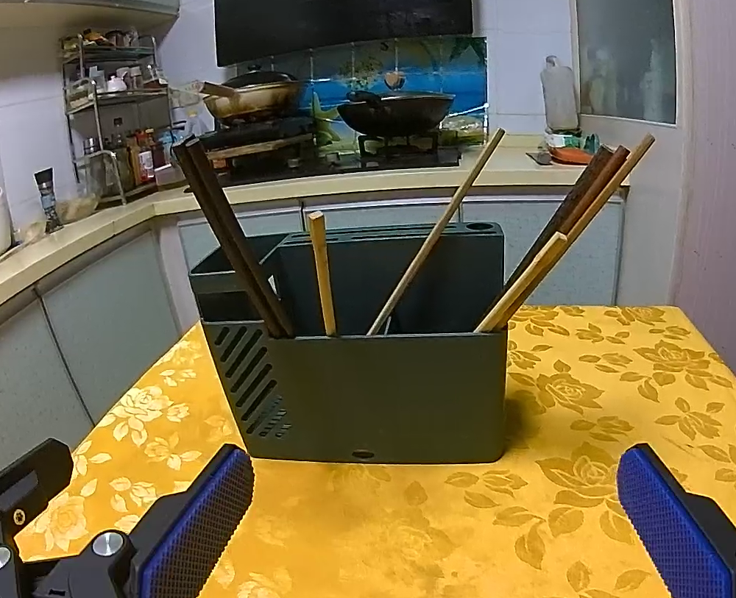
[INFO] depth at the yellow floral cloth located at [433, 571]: 0.238 m.
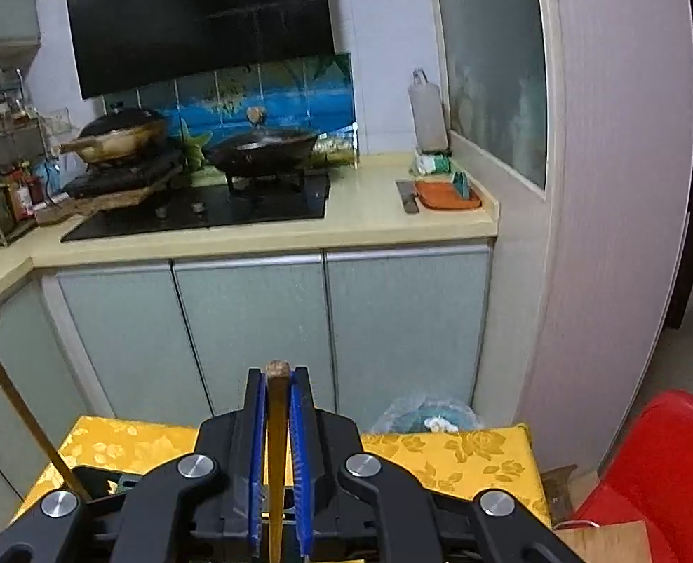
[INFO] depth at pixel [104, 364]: 1.119 m.
